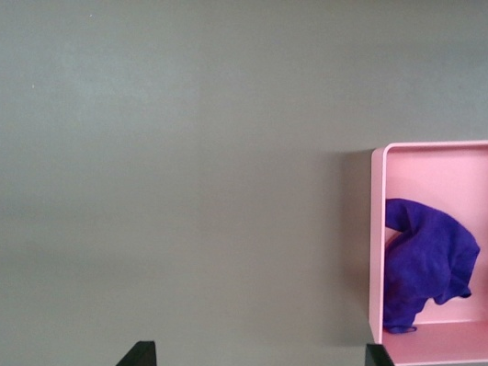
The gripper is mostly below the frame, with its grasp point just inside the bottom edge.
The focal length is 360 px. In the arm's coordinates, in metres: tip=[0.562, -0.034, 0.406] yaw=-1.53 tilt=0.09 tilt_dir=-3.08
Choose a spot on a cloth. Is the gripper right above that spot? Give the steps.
Cloth: at (429, 261)
Where the gripper would land: (278, 208)
Error right in the image ≈ 0.233 m
Error up in the image ≈ -0.082 m
Image right, in the arm's axes = (cos(yaw), sin(yaw)) = (cos(-1.53), sin(-1.53)) = (0.041, -0.999)
Image up, in the arm's axes = (-sin(yaw), cos(yaw)) = (0.999, 0.041)
Move = error right × image right + error up × image up = 0.233 × (0.041, -0.999) + (-0.082) × (0.999, 0.041) = (-0.072, -0.236) m
Target = tip + move = (0.562, -0.034) + (-0.072, -0.236) = (0.490, -0.270) m
Distance to move = √((-0.072)² + (-0.236)²) = 0.247 m
Lined up (within 0.02 m)? 0.247 ≥ 0.02, so no
